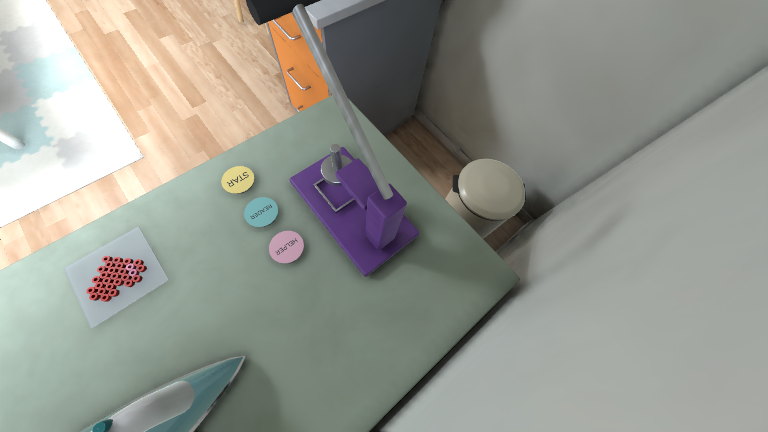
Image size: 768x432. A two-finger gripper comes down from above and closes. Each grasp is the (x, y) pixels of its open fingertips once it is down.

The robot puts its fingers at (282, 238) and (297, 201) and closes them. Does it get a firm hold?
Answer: No

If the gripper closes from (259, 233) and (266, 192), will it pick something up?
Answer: Yes

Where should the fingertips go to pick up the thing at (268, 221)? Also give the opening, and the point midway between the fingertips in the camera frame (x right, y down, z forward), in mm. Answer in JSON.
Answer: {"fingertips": [[242, 226], [281, 200]], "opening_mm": 83, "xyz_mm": [-227, -6, 537]}

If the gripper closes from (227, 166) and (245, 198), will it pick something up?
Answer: Yes

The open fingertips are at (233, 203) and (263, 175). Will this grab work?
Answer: No

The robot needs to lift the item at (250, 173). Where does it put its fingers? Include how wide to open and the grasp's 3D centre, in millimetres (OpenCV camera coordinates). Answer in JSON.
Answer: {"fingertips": [[219, 192], [257, 169]], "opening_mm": 82, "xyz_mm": [-281, -68, 558]}

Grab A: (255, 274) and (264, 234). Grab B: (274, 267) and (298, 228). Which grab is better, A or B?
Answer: B

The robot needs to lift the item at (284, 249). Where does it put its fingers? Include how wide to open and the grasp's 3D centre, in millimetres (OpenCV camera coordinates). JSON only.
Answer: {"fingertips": [[267, 262], [306, 233]], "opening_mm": 83, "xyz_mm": [-173, 56, 516]}

